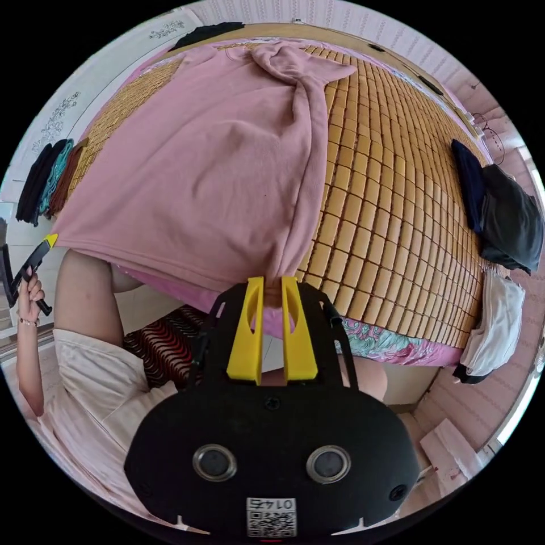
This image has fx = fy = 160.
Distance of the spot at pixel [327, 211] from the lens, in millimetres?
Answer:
203 mm.
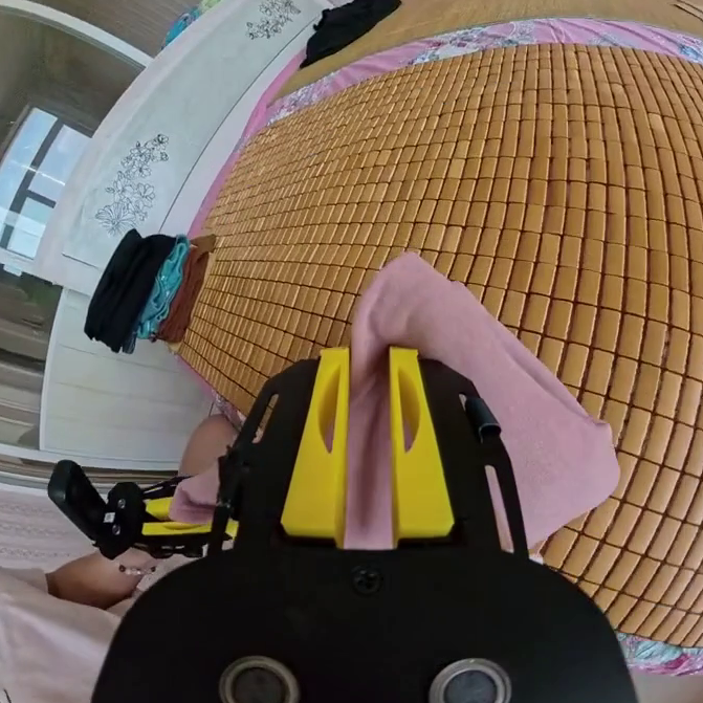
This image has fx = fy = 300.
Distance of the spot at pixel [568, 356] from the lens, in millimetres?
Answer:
247 mm.
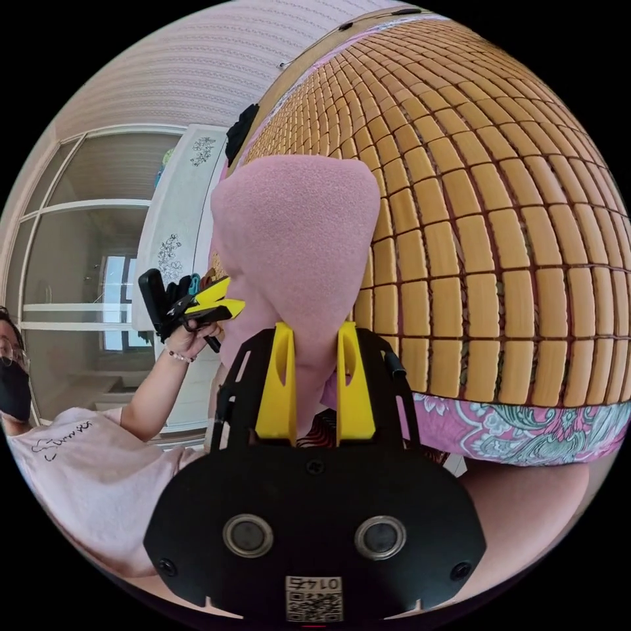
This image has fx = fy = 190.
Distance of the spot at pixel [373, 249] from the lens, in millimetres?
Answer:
138 mm.
